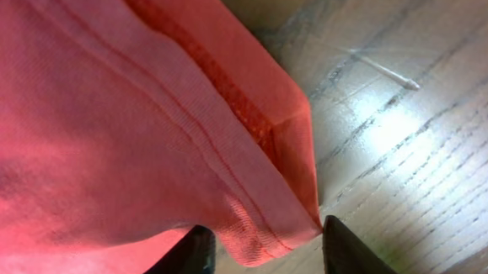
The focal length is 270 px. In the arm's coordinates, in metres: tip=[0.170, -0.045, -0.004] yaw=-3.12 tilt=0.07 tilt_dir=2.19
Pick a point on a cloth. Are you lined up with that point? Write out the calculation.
Cloth: pixel (156, 140)
Spot straight below the gripper: (266, 239)
Gap right in the image ≈ -0.032 m
Gap up in the image ≈ 0.037 m
Image right, in the arm's axes = (cos(yaw), sin(yaw)) = (cos(-3.12), sin(-3.12)) = (-1.000, -0.022)
Image up, in the arm's axes = (-sin(yaw), cos(yaw)) = (0.022, -1.000)
Move = gap right * image right + gap up * image up = -0.032 * (-1.000, -0.022) + 0.037 * (0.022, -1.000) = (0.033, -0.036) m
Target = tip + move = (0.170, -0.045) + (0.033, -0.036) = (0.203, -0.081) m
Length of the move = sqrt(0.033^2 + (-0.036)^2) = 0.049 m
Lined up (within 0.02 m)? 0.049 >= 0.02, so no
